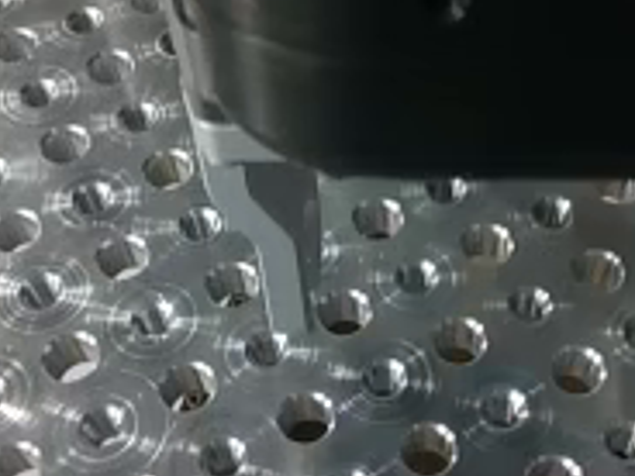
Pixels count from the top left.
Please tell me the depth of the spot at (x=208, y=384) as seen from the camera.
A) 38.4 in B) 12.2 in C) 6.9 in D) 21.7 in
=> C
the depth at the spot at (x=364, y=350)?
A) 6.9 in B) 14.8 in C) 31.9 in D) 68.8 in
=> A
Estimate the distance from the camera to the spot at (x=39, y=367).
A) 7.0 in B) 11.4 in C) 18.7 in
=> A
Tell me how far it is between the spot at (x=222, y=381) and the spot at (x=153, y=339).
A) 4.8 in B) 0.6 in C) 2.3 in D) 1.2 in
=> B
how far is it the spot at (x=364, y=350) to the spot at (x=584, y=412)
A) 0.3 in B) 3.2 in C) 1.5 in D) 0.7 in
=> C
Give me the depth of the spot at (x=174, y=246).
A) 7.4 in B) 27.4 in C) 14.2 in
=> A
